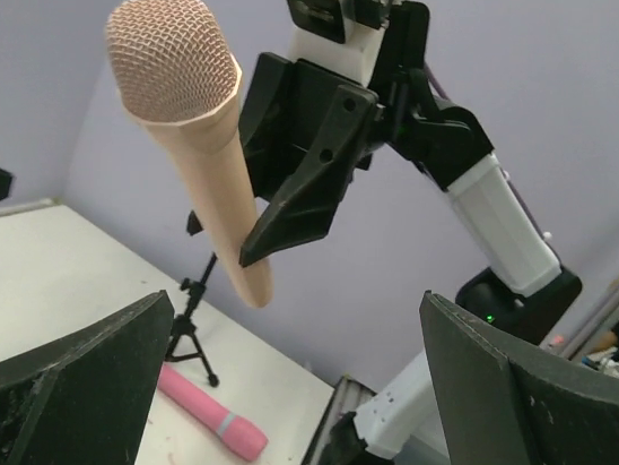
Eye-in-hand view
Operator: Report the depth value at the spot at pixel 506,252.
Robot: Its depth is about 17.2 inches.
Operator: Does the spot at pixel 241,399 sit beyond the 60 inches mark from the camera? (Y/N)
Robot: N
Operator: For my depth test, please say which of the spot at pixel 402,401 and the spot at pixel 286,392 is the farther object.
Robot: I'd go with the spot at pixel 286,392.
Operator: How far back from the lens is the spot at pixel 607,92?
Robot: The spot at pixel 607,92 sits about 27.0 inches away.
